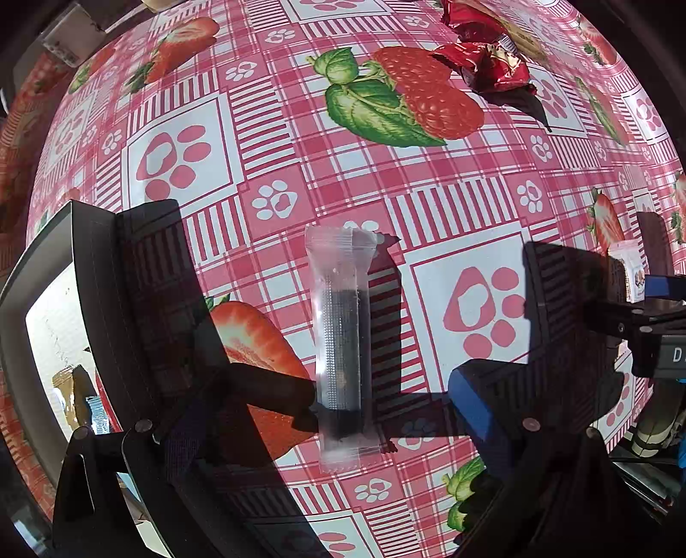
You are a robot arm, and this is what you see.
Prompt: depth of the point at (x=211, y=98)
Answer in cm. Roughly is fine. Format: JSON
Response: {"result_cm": 10}

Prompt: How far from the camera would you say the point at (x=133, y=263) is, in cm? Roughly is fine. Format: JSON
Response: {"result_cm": 11}

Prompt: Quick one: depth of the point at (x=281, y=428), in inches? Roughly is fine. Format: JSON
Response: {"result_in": 4}

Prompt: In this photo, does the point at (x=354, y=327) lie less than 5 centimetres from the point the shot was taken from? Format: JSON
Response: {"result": false}

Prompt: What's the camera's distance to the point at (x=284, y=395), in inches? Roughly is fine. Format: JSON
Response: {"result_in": 4}

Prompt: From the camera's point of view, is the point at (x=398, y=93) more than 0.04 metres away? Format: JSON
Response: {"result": true}

